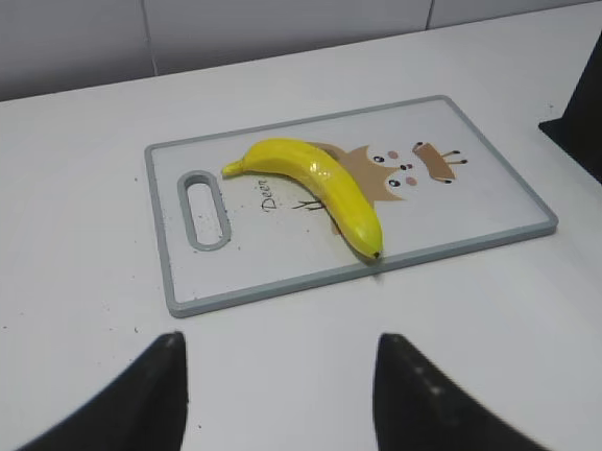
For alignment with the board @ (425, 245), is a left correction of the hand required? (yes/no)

No.

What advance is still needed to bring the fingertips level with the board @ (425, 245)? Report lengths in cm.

31.4

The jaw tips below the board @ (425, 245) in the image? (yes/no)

Yes.

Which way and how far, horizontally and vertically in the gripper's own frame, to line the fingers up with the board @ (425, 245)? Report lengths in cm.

right by 13.2, then down by 9.9

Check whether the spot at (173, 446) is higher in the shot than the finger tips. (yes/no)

No.

